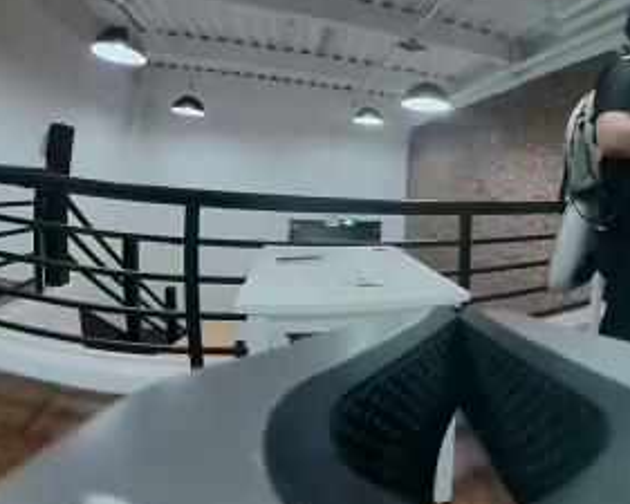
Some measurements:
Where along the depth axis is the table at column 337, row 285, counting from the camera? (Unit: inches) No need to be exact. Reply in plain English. The depth of the table at column 337, row 285 is 40in.
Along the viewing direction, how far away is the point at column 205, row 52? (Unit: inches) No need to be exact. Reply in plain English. From the viewpoint of this photo, the point at column 205, row 52 is 184in away.
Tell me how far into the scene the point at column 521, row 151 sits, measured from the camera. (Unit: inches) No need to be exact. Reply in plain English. From the viewpoint of this photo, the point at column 521, row 151 is 128in away.
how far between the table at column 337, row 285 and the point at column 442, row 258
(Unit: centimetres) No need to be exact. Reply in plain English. From the table at column 337, row 285 to the point at column 442, row 258 it is 480cm.
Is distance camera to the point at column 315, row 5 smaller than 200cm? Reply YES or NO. NO
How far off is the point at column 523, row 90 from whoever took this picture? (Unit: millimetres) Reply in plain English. The point at column 523, row 90 lies at roughly 3045mm from the camera.
